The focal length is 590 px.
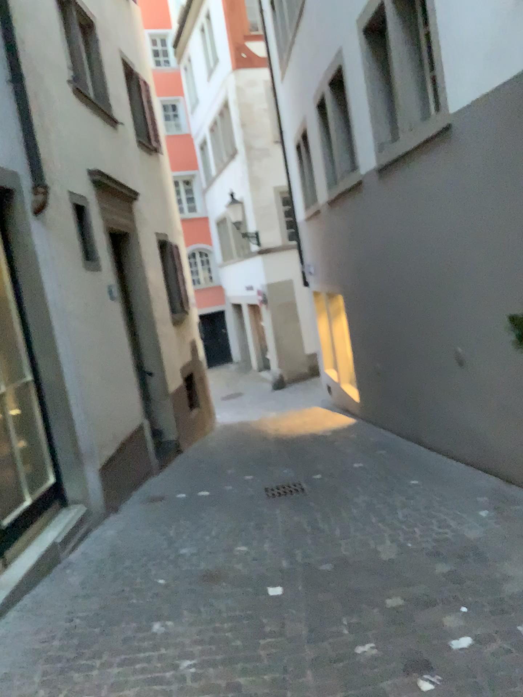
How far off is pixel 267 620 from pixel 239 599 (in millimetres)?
337

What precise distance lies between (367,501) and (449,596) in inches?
69.9

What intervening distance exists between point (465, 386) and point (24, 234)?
3.78 meters

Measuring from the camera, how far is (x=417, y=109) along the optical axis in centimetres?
483

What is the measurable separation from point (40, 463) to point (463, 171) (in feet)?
12.9

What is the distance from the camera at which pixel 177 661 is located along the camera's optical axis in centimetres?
266

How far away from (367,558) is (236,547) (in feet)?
3.26

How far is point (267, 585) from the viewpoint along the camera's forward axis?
336 centimetres

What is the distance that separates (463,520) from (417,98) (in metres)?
3.32

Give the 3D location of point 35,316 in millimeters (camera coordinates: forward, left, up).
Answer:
(4727, 1813, 202)

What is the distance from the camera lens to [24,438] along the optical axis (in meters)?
4.42

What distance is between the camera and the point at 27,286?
15.4 feet

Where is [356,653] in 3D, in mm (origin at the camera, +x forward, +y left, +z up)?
(2500, -412, -1334)

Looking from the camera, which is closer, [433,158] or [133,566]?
[133,566]

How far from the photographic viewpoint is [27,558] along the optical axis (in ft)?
13.2

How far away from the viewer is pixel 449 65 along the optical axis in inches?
166

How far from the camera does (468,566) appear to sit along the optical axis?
3143mm

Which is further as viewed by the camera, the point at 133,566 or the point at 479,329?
the point at 479,329

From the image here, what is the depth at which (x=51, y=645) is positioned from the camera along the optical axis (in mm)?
2955

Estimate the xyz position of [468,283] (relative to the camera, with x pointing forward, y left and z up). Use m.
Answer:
(4.52, -1.60, 0.44)
